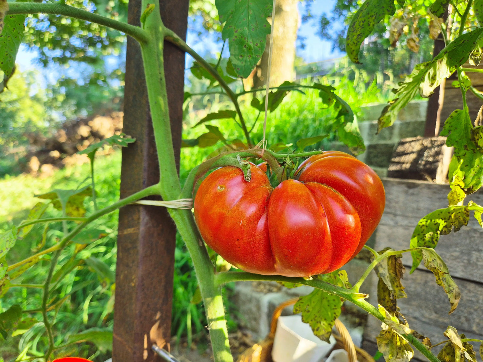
From the image, the width of the spotted diseased leaf at x=322, y=306 is estimated at 0.037 meters.
Tip to tip, the ripe red tomato at x=288, y=217 measures about 0.115 meters.
The z-distance from the camera to the spotted diseased leaf at x=322, y=306 is 0.340 meters.
